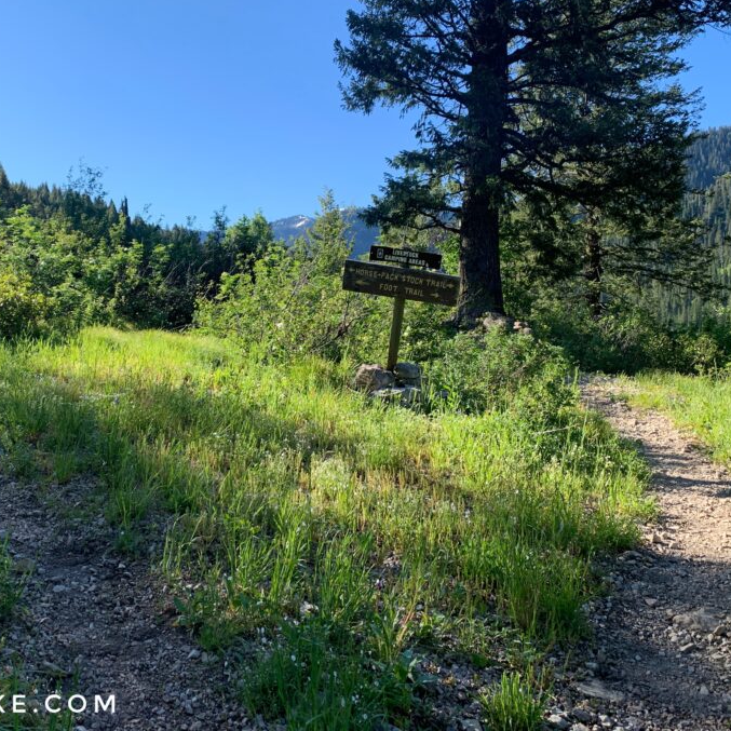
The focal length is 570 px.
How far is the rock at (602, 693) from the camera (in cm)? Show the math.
Endpoints: (574, 684), (625, 697)
Actual size ≈ 23.4 cm
Size in pixels = √((625 − 574)² + (697 − 684)²) = 53 px
Depth = focal length × actual size ÷ size in pixels = 570 × 23.4 ÷ 53 = 251.7 cm
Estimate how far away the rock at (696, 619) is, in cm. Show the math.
Endpoints: (673, 615), (720, 625)
Actual size ≈ 26.0 cm
Size in pixels = √((720 − 673)² + (625 − 615)²) = 48 px
Depth = focal length × actual size ÷ size in pixels = 570 × 26.0 ÷ 48 = 308.8 cm
